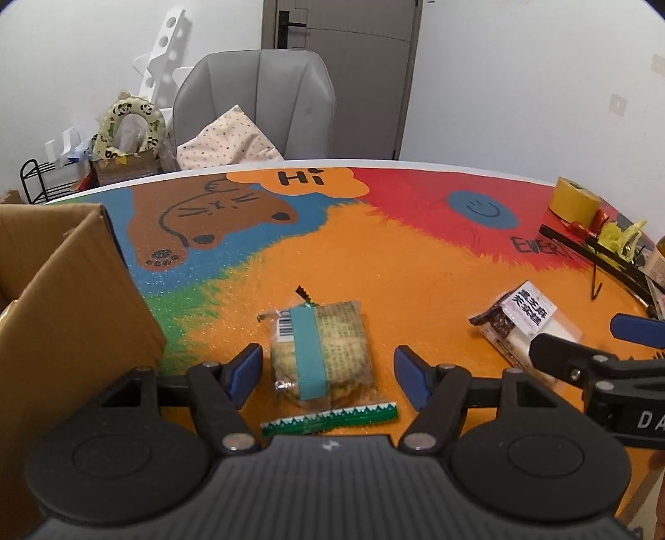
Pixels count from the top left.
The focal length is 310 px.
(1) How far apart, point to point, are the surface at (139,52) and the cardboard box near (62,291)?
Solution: 72 inches
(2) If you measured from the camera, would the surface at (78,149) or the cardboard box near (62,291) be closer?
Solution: the cardboard box near (62,291)
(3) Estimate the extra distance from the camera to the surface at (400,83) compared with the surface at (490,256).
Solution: 51 inches
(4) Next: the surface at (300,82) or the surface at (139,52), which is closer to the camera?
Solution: the surface at (300,82)
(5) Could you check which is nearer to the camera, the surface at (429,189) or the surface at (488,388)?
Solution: the surface at (488,388)
